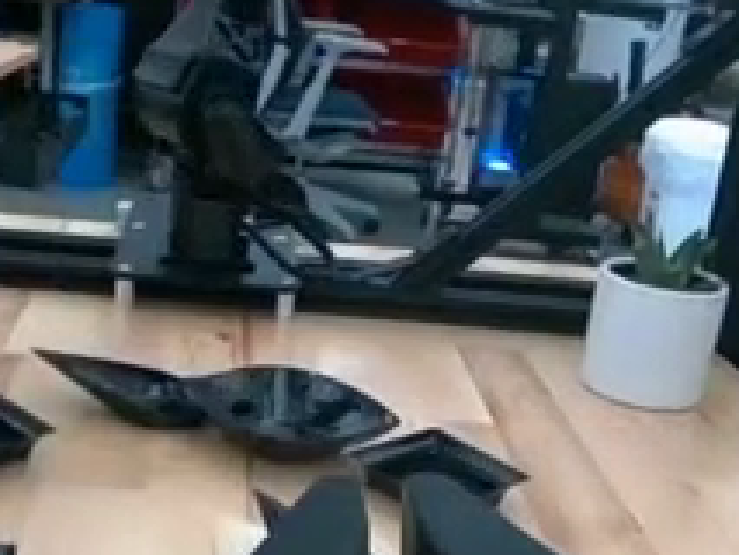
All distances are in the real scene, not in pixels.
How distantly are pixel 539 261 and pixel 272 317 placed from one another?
21.3 cm

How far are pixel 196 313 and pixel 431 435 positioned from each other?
22.0cm

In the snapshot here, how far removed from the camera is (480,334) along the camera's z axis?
768 mm

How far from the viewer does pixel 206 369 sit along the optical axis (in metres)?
0.648

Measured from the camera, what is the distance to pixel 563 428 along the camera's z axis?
63.4 cm

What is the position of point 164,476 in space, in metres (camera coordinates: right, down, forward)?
(-0.096, 0.093, 0.514)

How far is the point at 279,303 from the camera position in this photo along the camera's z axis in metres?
0.747

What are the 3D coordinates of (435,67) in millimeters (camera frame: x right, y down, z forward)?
(189, -626, 3441)

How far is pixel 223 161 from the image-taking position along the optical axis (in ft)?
2.375

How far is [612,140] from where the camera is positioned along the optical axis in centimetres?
79.6

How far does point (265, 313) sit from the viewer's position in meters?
0.748

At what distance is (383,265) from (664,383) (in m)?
0.210

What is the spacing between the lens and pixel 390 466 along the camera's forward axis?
0.550m

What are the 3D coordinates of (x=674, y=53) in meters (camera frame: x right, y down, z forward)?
(0.203, -0.149, 0.781)

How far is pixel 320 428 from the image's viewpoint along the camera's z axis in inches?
21.86
